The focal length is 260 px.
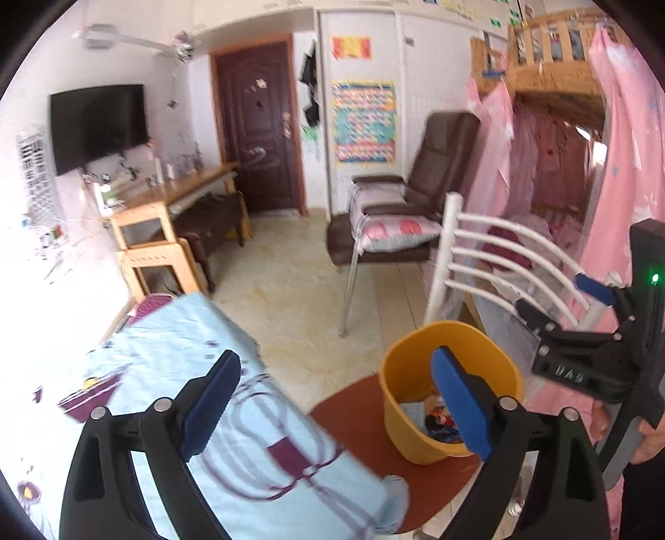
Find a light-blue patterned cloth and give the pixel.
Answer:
[199,373]

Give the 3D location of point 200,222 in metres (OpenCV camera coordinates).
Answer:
(-0.864, -0.397, 1.464)

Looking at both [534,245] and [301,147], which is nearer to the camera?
[534,245]

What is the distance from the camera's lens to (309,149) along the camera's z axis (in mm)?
2262

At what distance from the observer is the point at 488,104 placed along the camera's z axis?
77.4 cm

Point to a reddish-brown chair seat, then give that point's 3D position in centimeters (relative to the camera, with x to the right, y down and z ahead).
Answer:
(356, 432), at (4.8, 31.7, 47.7)

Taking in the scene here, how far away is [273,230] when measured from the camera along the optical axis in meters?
2.424

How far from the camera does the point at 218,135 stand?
215.6cm

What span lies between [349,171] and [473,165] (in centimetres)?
114.3

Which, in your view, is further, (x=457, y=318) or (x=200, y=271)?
(x=200, y=271)

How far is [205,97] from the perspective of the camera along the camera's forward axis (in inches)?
74.26

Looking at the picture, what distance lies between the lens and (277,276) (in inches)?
68.55

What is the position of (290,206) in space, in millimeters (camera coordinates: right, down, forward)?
(-481, -843, 2683)

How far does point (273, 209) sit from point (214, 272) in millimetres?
1172

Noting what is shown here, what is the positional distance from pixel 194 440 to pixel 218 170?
2.089 m

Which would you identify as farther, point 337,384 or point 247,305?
point 247,305

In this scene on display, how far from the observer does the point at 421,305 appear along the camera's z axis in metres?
1.432

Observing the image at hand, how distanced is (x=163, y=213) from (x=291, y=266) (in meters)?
0.974

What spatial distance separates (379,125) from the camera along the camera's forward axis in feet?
5.438
